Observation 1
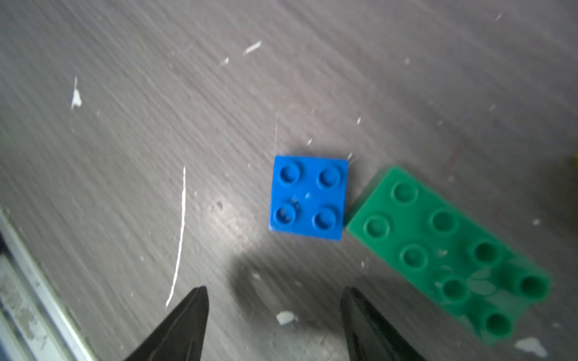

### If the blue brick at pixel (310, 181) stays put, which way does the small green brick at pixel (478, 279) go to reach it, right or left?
left

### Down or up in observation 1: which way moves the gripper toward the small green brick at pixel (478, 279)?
up

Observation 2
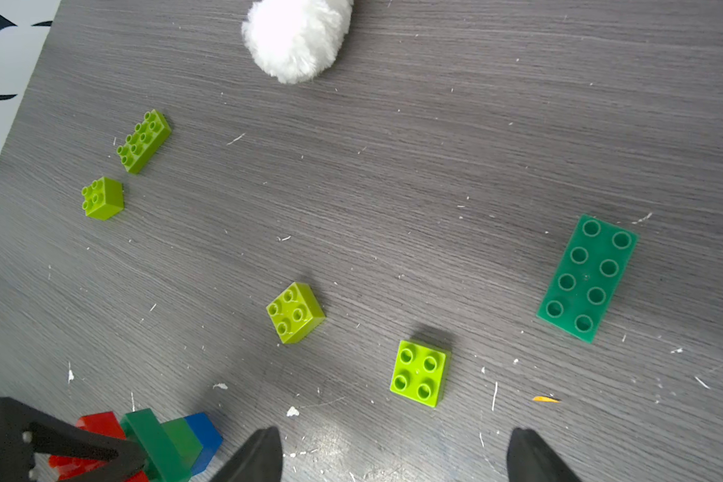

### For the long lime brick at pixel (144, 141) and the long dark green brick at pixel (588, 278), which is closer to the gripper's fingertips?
long dark green brick

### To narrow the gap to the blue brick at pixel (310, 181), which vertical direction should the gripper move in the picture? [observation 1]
up

